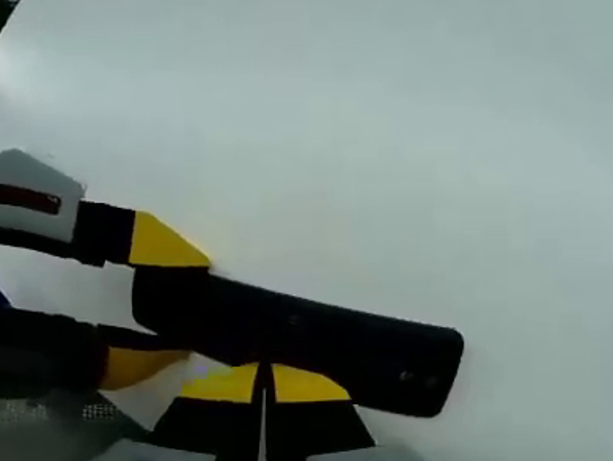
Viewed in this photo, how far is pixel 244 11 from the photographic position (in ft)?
0.572

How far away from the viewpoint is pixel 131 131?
0.184m

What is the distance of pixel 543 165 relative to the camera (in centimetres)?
12.1

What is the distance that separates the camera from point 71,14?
25.0 cm

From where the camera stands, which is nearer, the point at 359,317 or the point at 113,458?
the point at 113,458

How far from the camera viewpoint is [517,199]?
4.84 inches

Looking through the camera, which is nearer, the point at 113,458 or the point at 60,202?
the point at 113,458

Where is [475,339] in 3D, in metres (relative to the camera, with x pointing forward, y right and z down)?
(0.120, 0.071, 0.046)

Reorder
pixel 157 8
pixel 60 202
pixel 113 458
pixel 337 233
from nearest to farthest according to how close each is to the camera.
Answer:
pixel 113 458
pixel 60 202
pixel 337 233
pixel 157 8

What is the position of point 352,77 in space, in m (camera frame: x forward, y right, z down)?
(0.150, 0.025, -0.074)

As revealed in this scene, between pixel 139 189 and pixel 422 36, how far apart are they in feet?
0.588

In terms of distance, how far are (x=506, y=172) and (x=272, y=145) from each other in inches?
4.36

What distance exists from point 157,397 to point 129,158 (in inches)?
5.65

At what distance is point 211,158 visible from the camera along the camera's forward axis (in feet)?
0.538

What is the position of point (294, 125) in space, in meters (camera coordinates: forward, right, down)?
(0.154, -0.005, -0.051)

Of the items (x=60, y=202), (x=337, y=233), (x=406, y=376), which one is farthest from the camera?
(x=337, y=233)

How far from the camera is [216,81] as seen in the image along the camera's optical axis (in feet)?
0.561

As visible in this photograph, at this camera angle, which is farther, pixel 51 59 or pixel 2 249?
pixel 51 59

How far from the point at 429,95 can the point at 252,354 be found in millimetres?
141

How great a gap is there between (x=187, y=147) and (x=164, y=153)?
17mm

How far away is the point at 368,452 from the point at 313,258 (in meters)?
0.093

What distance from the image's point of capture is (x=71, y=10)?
0.254 meters

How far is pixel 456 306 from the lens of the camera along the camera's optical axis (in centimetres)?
12.5
